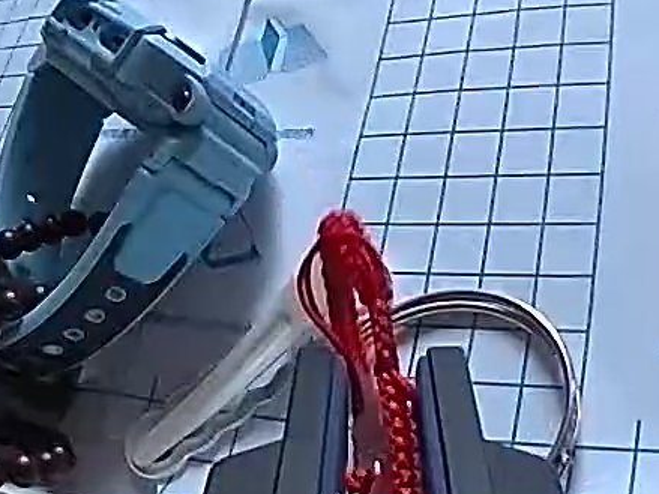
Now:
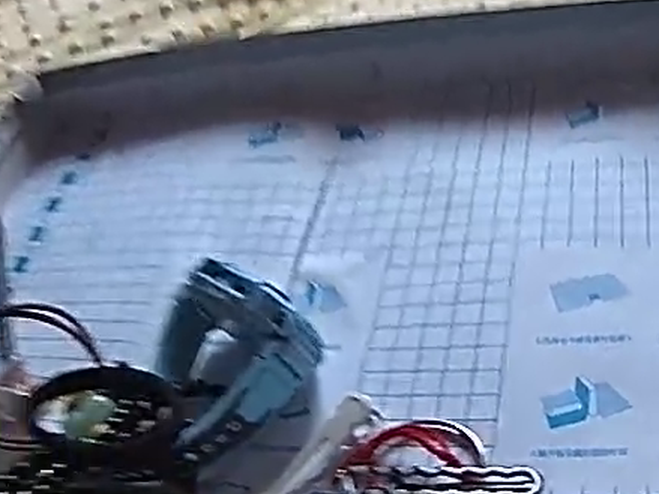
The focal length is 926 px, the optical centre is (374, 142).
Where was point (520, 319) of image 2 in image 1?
[631, 76]
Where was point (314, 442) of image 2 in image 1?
[268, 315]
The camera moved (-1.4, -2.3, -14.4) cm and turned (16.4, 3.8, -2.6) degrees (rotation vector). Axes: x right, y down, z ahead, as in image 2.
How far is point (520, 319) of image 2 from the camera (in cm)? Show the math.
Same point in image 1: (631, 76)
Lens distortion: too large to triangulate
Depth by eye: about 31.2 cm
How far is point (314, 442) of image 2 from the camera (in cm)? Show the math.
Same point in image 1: (268, 315)
Lens distortion: too large to triangulate
Depth by eye: about 28.6 cm
